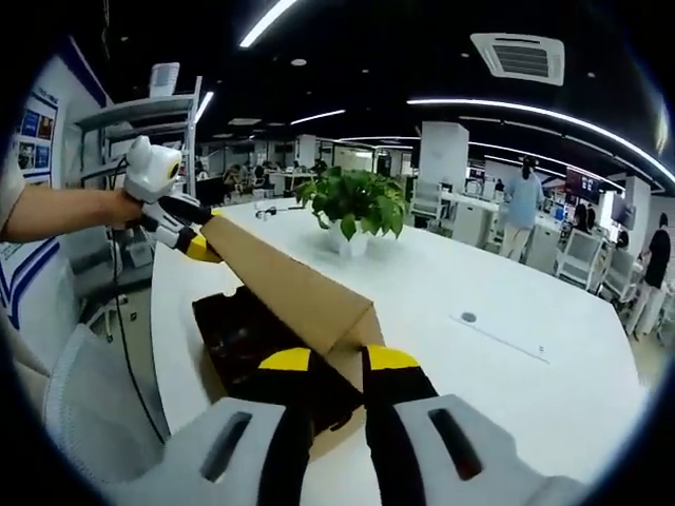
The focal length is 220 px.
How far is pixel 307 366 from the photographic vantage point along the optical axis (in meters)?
0.085

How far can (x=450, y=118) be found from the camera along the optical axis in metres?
4.274

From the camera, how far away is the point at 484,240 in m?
2.741

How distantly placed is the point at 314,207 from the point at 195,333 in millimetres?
500

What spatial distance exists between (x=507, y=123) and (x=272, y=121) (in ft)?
20.134

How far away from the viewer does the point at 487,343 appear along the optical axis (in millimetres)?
356

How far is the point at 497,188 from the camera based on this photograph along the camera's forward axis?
415.0 cm

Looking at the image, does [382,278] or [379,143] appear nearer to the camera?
[382,278]

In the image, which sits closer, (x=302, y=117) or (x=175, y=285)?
(x=175, y=285)

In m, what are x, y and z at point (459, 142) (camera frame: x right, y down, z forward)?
(2.963, -2.612, 4.429)

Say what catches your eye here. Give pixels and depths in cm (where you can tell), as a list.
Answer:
- lid (285,279)
- box (248,337): 33.5 cm
- plant (353,206): 65.4 cm

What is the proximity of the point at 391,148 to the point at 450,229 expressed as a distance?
3.461 metres

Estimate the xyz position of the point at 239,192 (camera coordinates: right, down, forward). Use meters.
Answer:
(-2.354, -1.359, 4.837)

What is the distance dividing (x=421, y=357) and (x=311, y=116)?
628.7 centimetres

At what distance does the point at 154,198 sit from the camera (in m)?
0.207

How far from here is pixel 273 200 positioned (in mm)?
1711

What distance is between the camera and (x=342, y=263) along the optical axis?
2.305ft
